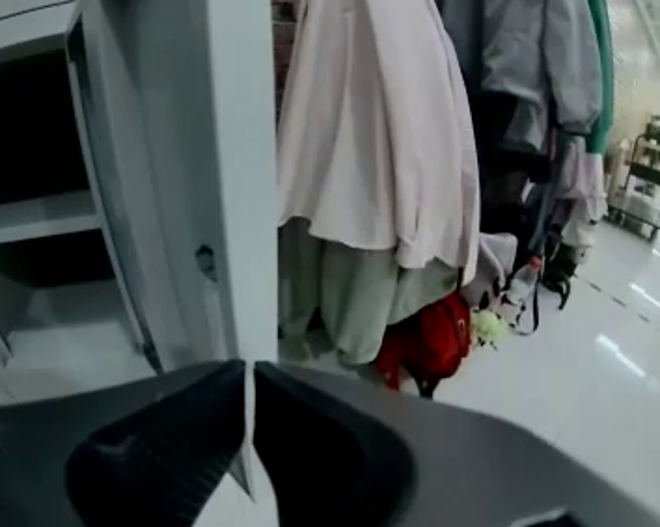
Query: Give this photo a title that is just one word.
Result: Cloakroom
Query: Depth check: is the surface at (92, 373) in front of the surface at (233, 114) from the camera's point of view? Answer yes or no.
Result: no
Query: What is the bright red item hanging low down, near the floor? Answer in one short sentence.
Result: It looks like a red bag.
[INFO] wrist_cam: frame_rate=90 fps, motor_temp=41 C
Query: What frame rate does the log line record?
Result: 90 fps
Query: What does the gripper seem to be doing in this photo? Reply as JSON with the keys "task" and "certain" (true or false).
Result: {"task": "gripping or moving the edge of a pale cabinet door", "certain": false}
